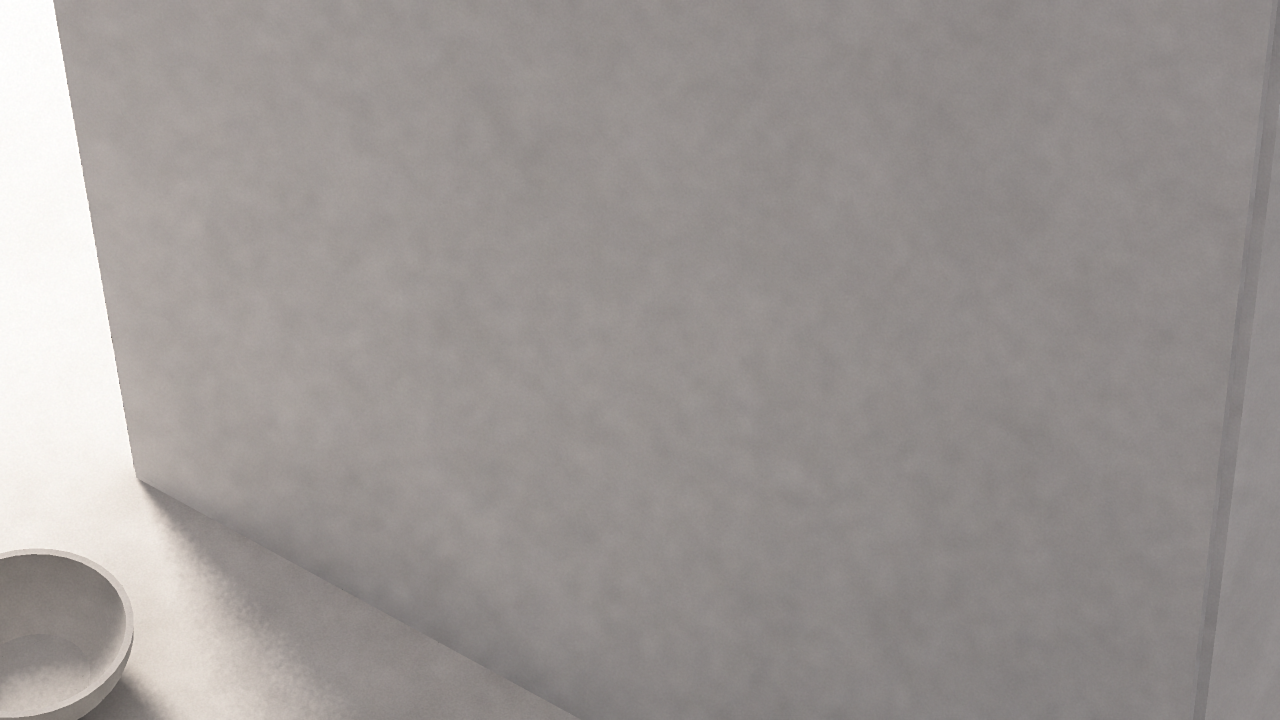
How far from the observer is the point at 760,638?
1430 millimetres

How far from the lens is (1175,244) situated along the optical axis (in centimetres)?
116.7

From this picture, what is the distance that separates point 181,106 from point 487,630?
245mm

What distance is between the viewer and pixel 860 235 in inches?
49.33

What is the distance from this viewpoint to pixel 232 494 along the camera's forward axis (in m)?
1.596

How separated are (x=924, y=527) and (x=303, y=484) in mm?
322

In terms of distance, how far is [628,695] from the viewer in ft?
4.950

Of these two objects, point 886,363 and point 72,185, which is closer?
point 886,363

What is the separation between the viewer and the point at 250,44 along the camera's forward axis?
1391mm

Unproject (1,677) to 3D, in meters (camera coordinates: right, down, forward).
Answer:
(-0.250, 0.124, 1.558)

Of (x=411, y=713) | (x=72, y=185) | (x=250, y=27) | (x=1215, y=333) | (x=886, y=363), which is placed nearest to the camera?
(x=1215, y=333)

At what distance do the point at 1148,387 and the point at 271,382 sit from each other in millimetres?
428

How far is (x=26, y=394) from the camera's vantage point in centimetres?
167.0

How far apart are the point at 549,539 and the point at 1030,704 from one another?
21.1cm

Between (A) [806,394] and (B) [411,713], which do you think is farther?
(B) [411,713]

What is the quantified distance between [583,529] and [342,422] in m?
0.114

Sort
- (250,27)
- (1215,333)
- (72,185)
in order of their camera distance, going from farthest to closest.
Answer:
(72,185), (250,27), (1215,333)

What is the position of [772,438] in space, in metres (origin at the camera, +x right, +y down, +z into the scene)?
(0.045, 0.027, 1.349)

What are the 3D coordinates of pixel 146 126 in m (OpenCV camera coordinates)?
(-0.182, -0.086, 1.464)

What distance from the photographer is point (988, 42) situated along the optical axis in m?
1.162

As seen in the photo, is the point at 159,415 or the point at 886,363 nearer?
the point at 886,363

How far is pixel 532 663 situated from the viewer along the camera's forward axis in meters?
1.537

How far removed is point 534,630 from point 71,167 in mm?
375
